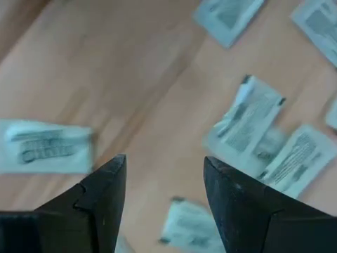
From fingertips to the sachet at column 42, row 144, what's the distance? (Unit: inches) Number only.
3.5
